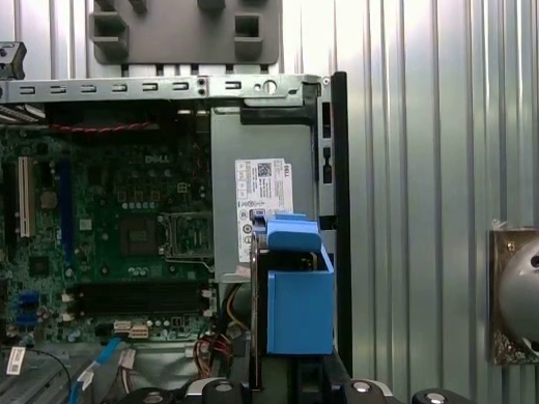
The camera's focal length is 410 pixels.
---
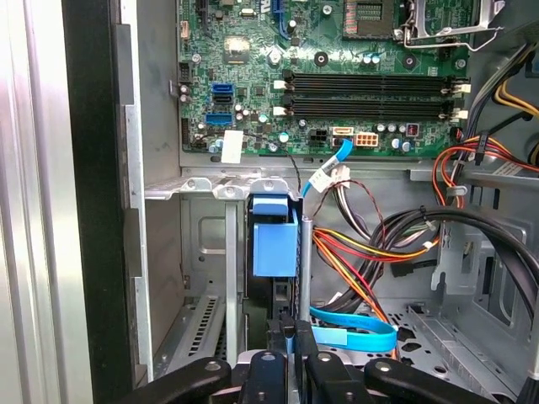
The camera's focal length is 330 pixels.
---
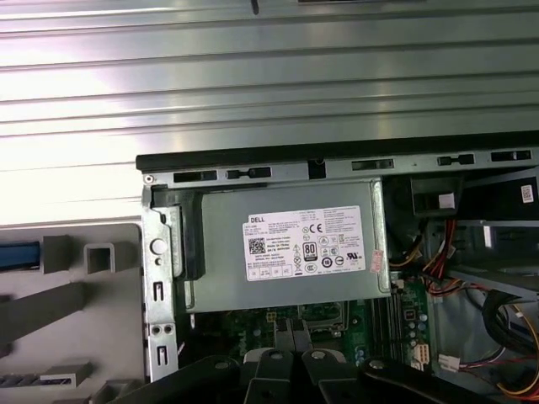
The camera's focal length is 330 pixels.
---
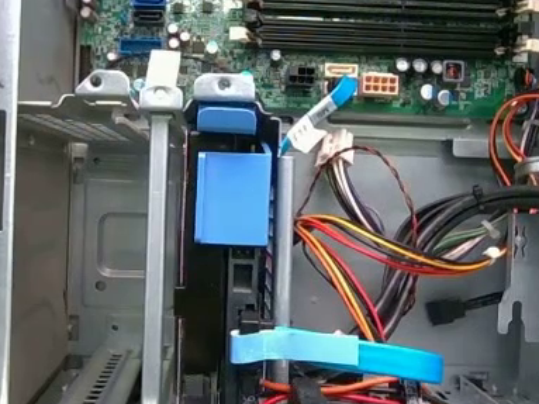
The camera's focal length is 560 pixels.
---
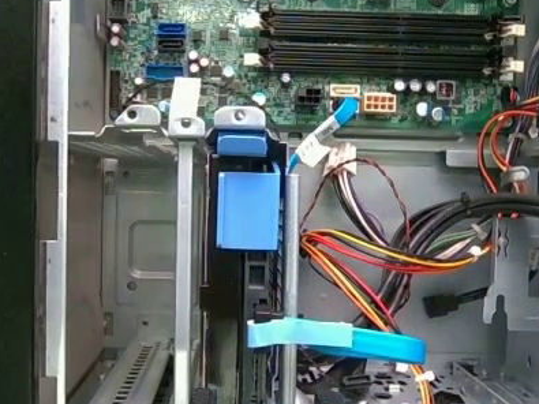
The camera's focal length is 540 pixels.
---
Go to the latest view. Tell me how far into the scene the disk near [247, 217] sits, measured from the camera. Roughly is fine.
183 mm
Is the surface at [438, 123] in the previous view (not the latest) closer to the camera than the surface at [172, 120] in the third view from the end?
yes
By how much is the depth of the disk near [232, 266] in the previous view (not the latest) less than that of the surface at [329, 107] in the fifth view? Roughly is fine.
160 mm
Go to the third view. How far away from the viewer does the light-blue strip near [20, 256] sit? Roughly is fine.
299 mm
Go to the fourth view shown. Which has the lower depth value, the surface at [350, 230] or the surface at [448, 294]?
the surface at [350, 230]
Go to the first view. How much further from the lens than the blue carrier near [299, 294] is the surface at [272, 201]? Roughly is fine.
193 mm
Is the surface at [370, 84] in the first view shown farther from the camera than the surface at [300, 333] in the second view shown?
yes
